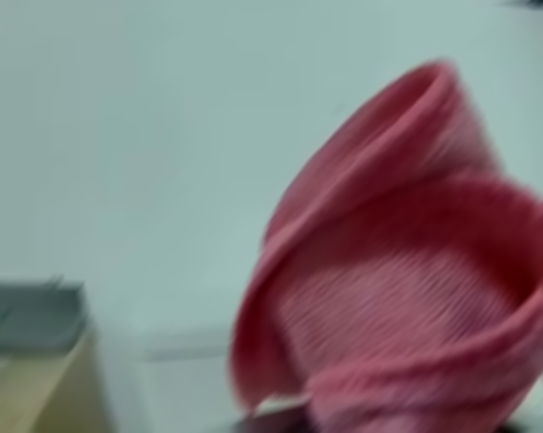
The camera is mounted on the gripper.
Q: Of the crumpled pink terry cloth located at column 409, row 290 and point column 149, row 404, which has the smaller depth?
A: The crumpled pink terry cloth located at column 409, row 290 is closer to the camera.
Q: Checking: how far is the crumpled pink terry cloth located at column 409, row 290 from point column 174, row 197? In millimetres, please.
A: I get 450 millimetres.
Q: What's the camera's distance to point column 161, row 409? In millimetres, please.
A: The camera is 233 millimetres from point column 161, row 409.
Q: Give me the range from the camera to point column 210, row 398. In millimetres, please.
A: That's 243 millimetres.
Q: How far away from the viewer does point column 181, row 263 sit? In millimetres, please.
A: Depth: 456 millimetres.
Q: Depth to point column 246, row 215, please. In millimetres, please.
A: Depth: 487 millimetres.
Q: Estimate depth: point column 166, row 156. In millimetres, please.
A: About 460 millimetres from the camera.
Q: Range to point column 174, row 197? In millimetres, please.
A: Point column 174, row 197 sits about 460 millimetres away.
